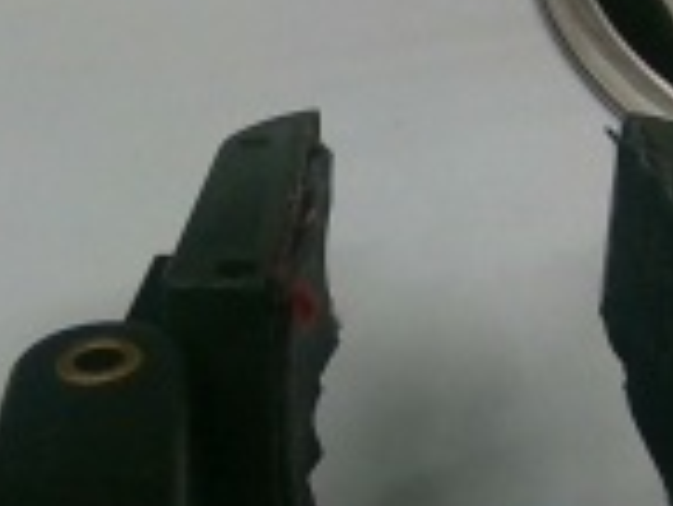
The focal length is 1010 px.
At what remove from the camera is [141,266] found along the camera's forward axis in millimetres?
148

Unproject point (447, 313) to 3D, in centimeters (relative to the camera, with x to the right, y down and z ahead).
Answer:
(1.6, 0.8, 14.2)

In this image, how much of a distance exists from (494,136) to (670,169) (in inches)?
2.92

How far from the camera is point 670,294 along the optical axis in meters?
0.09

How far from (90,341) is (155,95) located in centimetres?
10.2

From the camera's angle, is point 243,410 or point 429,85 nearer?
point 243,410

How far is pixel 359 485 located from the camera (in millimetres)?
128

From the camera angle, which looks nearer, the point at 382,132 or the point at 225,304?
the point at 225,304

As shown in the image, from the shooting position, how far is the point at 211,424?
0.248 ft

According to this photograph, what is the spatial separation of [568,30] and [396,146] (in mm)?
40

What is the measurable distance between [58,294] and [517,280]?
0.215ft

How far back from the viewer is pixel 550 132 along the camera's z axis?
16.3cm

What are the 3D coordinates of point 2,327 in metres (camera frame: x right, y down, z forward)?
(-0.046, 0.010, 0.142)

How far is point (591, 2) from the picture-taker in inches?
6.93

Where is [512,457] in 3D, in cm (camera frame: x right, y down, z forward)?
(2.2, 2.6, 12.9)

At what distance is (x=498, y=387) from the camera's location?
0.14 metres

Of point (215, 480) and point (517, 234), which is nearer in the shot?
point (215, 480)

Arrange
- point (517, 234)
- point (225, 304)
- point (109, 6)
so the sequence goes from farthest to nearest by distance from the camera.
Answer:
point (109, 6) → point (517, 234) → point (225, 304)

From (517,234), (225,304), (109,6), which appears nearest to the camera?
(225,304)

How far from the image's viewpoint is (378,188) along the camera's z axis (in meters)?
0.16

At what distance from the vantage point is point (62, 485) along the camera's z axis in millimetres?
60

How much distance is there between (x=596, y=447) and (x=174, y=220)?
69 mm
